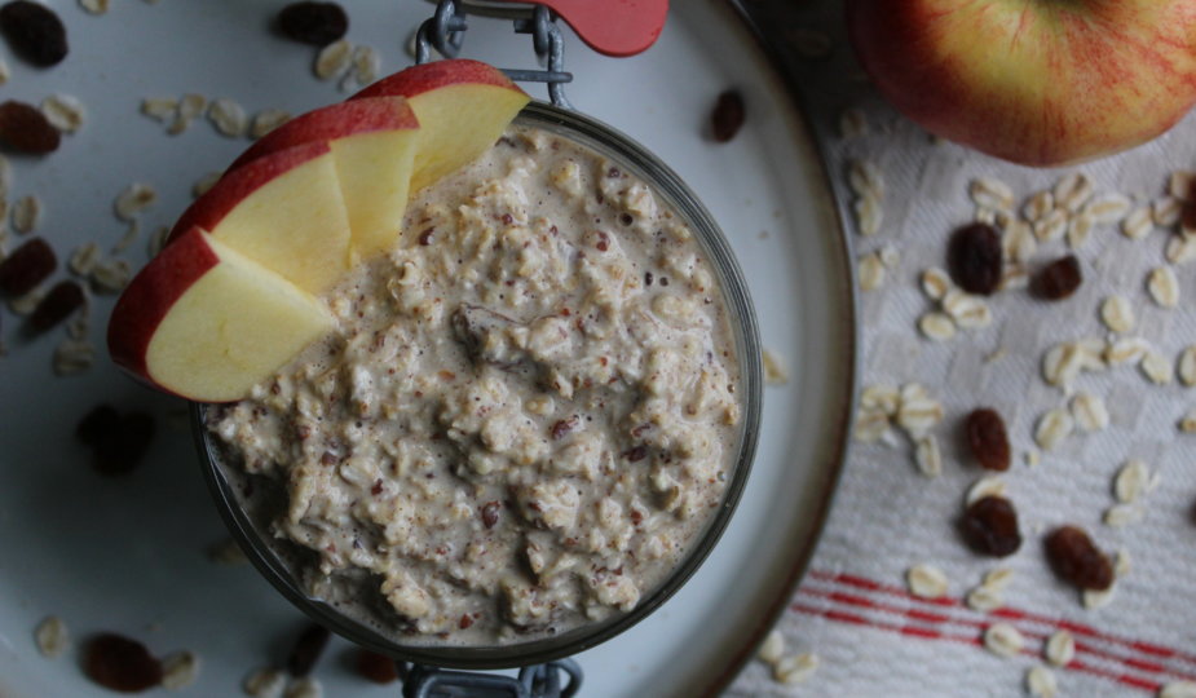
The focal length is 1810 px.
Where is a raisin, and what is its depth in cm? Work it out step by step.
Pixel: (1078, 559)
Edges: (1050, 534), (1110, 586)
Apparent span = √((1110 - 1050)² + (586 - 534)²) = 79 px
True span ≈ 1.6 cm
Distance = focal length × true span / apparent span = 1810 × 1.6 / 79 = 36.7 cm
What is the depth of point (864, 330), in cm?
36.3
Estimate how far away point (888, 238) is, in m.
0.362
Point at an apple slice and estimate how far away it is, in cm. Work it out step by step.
Pixel: (211, 321)
Edges: (110, 323), (332, 321)
Apparent span = √((332 - 110)² + (323 - 321)²) = 222 px
True span ≈ 3.2 cm
Distance = focal length × true span / apparent span = 1810 × 3.2 / 222 = 26.1 cm
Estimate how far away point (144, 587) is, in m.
0.344
